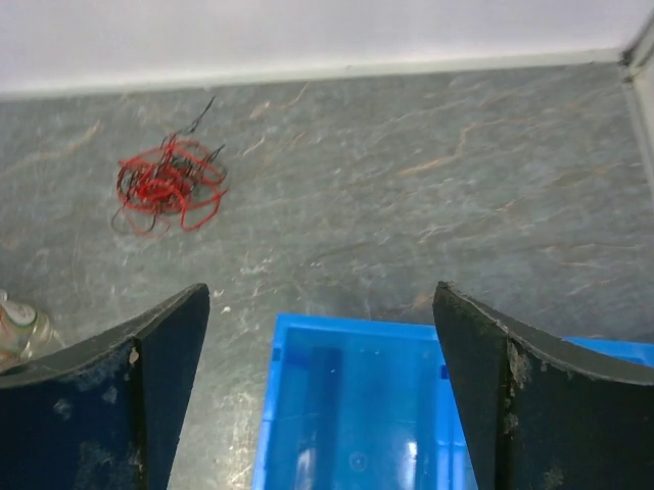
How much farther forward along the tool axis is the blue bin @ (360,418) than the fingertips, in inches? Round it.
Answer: around 2in
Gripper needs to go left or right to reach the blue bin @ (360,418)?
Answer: right
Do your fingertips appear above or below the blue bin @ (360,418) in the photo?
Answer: above
